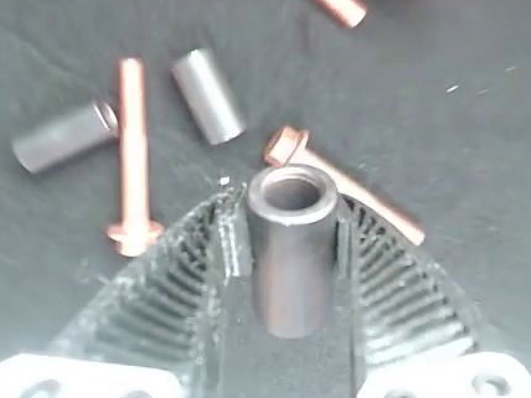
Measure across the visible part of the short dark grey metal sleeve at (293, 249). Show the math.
True span ≈ 4.2 cm
Opposite edges: (293, 165), (293, 337)
Span in pixels = 337 − 165 = 172 px
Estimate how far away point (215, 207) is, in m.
0.13
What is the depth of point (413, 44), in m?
0.23
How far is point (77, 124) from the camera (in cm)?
21.0
